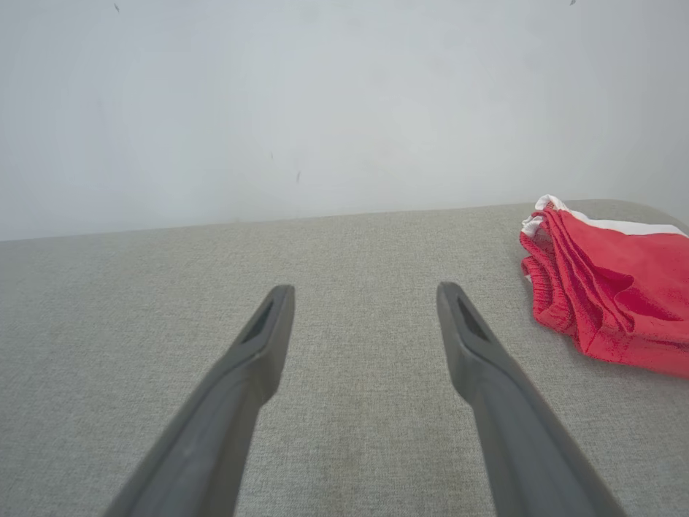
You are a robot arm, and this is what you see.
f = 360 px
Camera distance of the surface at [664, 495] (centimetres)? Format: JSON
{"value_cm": 14.8}
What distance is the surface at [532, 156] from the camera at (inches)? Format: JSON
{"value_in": 20.5}
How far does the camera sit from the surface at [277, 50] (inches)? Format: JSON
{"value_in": 19.5}
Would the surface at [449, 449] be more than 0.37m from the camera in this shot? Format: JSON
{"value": false}
